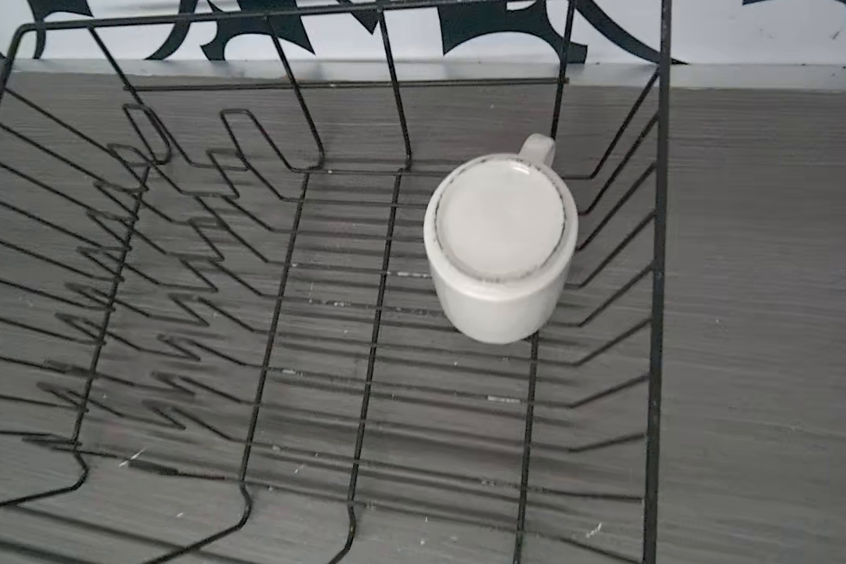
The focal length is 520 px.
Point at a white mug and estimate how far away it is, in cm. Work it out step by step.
Position in the image: (503, 217)
Opposite edges: (431, 269), (577, 220)
Span in the image = √((577 - 431)² + (269 - 220)²) = 154 px
Real span ≈ 8.0 cm
Distance = focal length × real span / span in the image = 520 × 8.0 / 154 = 27.0 cm
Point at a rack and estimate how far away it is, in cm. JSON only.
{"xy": [196, 397], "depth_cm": 41.1}
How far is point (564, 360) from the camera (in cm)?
36.2
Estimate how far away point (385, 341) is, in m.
0.392
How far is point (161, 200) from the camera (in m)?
0.471
